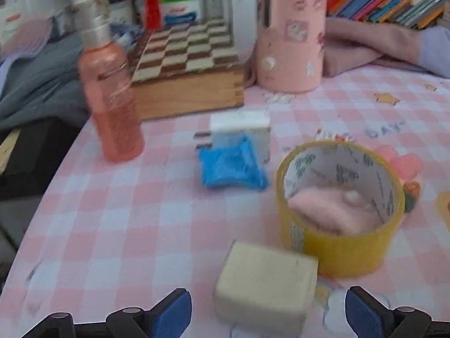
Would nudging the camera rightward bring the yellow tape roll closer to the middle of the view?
yes
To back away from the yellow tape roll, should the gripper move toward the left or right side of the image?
left
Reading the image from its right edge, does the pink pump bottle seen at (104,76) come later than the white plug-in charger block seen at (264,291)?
yes
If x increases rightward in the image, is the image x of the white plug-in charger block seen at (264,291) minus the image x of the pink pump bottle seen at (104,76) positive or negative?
positive
